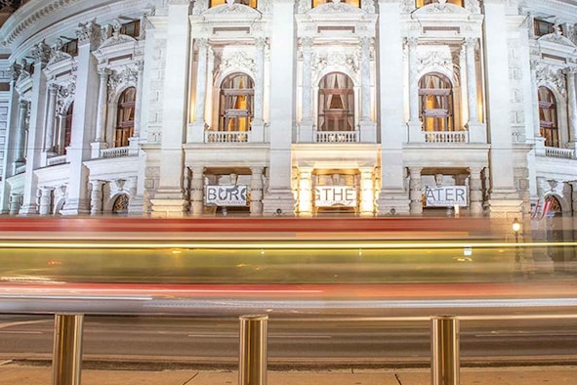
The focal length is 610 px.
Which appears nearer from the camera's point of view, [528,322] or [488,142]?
[528,322]

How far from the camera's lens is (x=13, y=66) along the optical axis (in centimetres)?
4622

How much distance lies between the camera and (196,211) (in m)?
31.6

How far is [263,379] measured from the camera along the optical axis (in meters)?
5.22

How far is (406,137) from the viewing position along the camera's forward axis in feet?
101

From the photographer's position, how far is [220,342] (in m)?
12.2

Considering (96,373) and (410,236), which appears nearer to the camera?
(96,373)

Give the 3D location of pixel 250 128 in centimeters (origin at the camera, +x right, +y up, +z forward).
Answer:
(-200, 340, 3257)

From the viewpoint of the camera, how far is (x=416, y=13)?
3104cm

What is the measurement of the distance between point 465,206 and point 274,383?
24.1 m

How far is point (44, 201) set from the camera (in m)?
39.9

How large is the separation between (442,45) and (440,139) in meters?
5.33

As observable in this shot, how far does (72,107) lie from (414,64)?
2229 centimetres

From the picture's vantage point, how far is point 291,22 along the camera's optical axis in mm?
31609

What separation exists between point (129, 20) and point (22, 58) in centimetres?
1249

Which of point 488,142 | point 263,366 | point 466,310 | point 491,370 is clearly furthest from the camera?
point 488,142

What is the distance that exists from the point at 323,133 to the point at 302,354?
21.0 meters

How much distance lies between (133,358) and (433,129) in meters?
25.0

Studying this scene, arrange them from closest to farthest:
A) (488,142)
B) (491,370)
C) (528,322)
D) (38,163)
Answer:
1. (491,370)
2. (528,322)
3. (488,142)
4. (38,163)

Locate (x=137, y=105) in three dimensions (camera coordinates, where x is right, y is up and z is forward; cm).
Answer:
(-884, 514, 3645)

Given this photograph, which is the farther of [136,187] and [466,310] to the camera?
[136,187]

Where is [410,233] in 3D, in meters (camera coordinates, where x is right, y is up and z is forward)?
(2.49, -0.83, 12.31)

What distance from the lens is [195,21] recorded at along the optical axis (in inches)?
1280
